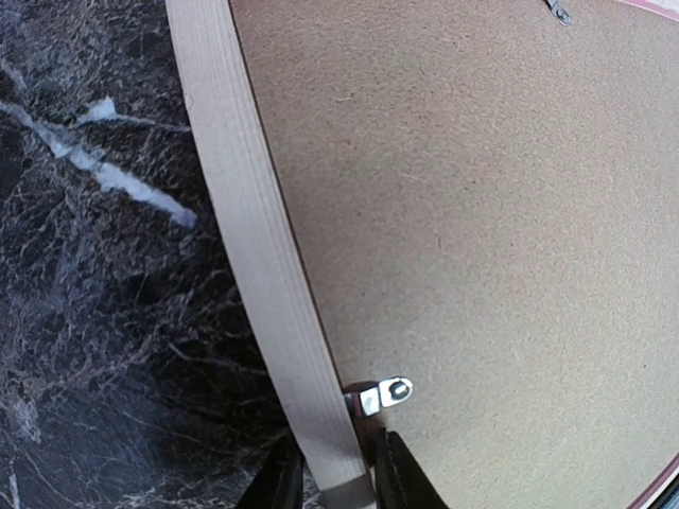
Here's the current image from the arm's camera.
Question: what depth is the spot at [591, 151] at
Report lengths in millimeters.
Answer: It's about 103mm away.

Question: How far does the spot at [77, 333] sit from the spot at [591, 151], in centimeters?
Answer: About 17.6cm, straight-line.

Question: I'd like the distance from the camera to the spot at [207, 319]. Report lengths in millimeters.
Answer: Estimated at 92mm.

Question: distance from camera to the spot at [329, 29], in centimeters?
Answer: About 8.6cm from the camera.

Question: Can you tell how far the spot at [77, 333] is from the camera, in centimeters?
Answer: Around 8.4cm.

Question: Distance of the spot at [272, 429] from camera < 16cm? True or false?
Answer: true

